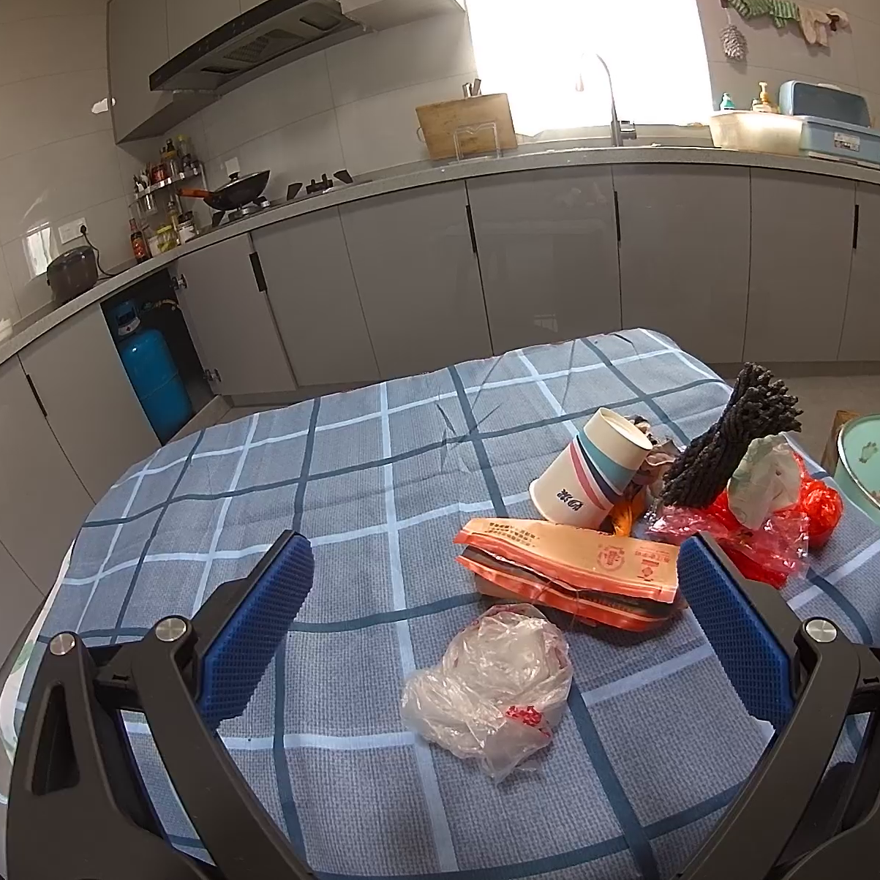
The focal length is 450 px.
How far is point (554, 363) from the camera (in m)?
0.63
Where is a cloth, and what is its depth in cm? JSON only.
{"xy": [377, 472], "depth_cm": 48.1}
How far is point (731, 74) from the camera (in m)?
1.24
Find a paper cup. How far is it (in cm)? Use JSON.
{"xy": [584, 482], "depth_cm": 32.1}
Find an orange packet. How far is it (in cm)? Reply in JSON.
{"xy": [580, 557], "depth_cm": 28.6}
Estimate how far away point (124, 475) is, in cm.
56.8
